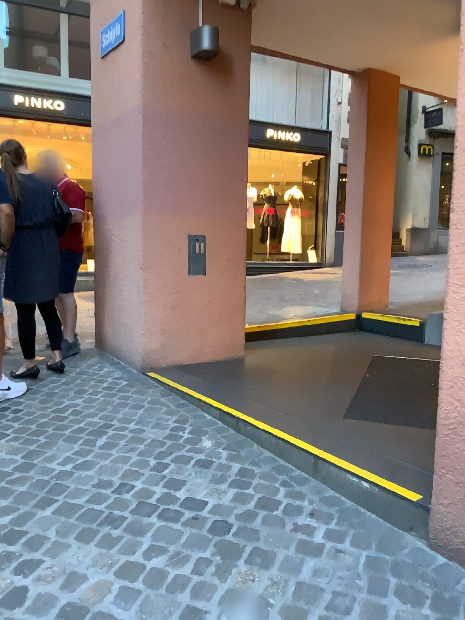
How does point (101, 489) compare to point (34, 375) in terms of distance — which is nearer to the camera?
point (101, 489)

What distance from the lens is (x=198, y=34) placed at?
11.8ft

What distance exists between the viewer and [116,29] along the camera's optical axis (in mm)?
3809

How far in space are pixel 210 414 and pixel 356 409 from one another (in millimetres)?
825

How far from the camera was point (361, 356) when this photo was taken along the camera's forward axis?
4.31m

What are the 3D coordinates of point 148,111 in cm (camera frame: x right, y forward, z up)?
(-58, 358, 133)

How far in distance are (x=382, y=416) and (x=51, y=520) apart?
171 centimetres

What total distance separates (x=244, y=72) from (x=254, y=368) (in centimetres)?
226

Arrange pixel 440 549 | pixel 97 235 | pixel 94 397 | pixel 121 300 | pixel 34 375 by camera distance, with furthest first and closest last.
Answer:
pixel 97 235, pixel 121 300, pixel 34 375, pixel 94 397, pixel 440 549

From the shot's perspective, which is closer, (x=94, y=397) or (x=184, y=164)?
(x=94, y=397)

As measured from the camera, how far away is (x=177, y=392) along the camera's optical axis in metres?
3.33

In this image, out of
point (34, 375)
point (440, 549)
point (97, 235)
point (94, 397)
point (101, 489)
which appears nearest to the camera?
point (440, 549)

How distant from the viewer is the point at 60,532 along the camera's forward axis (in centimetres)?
192

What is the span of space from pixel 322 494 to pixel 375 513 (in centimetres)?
24

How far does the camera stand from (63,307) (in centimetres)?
397

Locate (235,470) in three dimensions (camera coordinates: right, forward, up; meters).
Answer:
(0.02, 2.35, -0.76)

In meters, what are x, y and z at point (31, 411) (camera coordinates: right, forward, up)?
(-1.18, 3.05, -0.64)

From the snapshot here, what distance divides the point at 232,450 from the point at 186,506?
1.68 feet

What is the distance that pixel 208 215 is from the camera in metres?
3.95

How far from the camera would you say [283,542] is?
1.85 m

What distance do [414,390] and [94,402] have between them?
201cm

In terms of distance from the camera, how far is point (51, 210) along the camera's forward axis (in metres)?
3.53

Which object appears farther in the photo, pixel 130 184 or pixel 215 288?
pixel 215 288
